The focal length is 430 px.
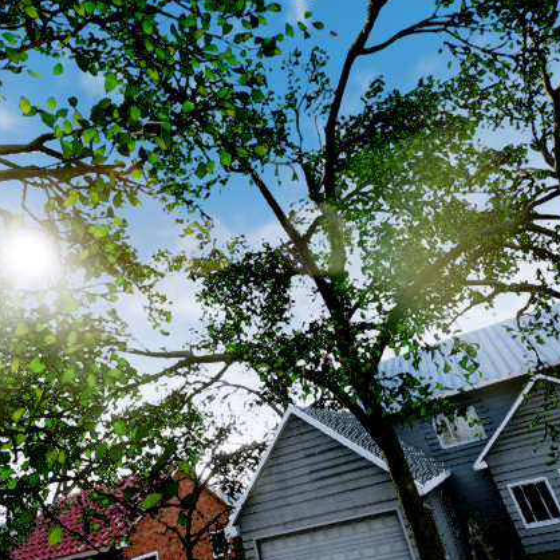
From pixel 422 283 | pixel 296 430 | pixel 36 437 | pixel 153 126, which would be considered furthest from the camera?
pixel 296 430

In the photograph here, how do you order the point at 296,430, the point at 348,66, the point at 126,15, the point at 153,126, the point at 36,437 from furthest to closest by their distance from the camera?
the point at 296,430 → the point at 348,66 → the point at 36,437 → the point at 126,15 → the point at 153,126

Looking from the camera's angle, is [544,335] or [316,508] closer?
[316,508]

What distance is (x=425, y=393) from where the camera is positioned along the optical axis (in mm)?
7088

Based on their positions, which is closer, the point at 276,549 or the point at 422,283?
the point at 422,283

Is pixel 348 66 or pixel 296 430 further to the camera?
pixel 296 430

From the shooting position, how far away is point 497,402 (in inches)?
813

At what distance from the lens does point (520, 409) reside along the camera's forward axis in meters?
17.7

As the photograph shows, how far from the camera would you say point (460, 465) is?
2061cm

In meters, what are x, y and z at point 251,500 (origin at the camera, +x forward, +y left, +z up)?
(15.90, 1.10, -7.71)

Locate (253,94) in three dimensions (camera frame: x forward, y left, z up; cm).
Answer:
(316, 21, 143)

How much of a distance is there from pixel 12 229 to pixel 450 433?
70.4ft

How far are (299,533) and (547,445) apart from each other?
967 cm

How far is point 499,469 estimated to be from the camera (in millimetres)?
17425

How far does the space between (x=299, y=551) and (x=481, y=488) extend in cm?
959

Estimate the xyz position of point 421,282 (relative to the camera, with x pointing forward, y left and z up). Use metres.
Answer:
(10.39, -3.28, 0.01)

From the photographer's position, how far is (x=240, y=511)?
15.8 m

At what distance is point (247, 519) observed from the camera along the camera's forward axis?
1578 centimetres

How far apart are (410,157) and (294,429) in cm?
1069

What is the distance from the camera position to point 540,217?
32.9 ft

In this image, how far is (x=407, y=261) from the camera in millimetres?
11189

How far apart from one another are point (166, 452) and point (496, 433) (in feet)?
57.0

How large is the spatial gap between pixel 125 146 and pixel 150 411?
18.4m
